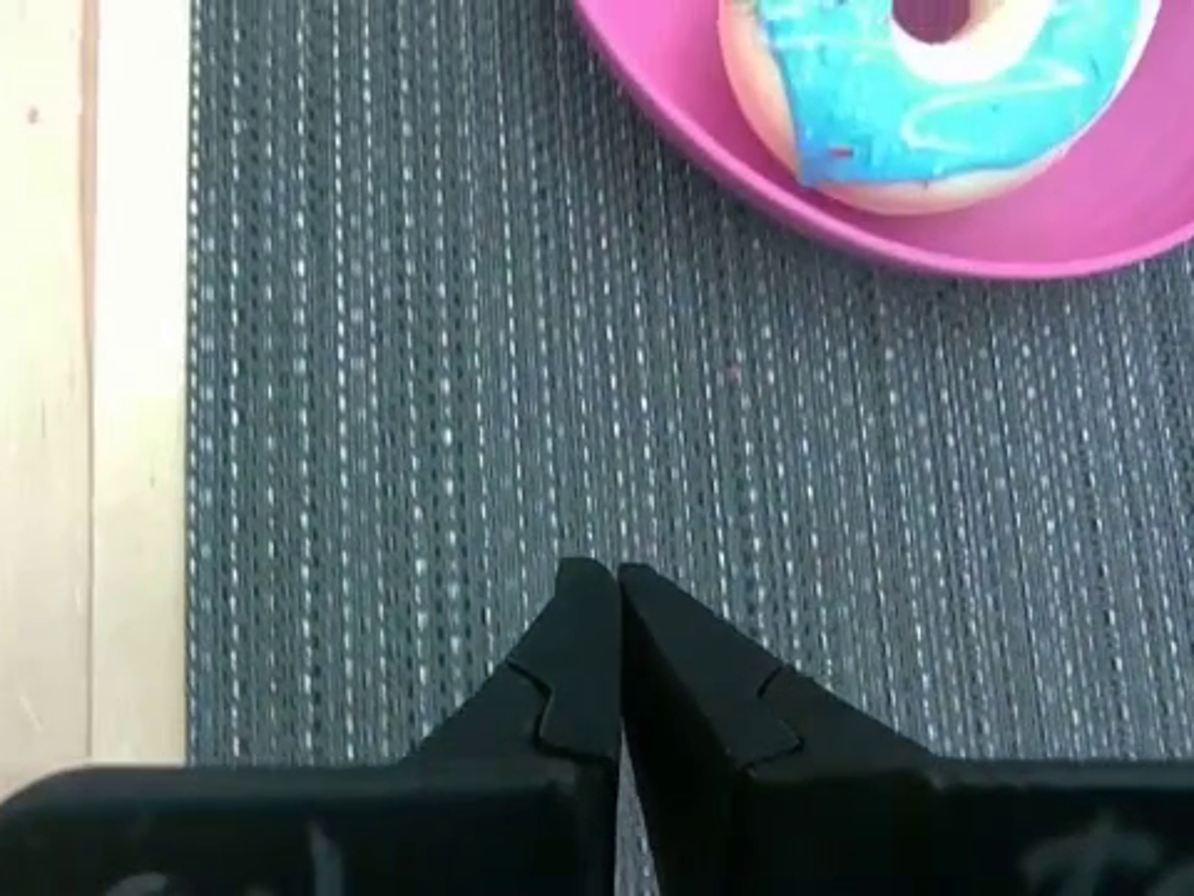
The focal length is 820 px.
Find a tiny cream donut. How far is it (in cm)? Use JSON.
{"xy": [914, 125], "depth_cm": 15.5}
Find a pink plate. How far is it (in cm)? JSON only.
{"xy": [1172, 160], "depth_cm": 18.6}
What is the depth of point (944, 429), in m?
0.185
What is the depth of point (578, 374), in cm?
17.4
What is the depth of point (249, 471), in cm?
16.1
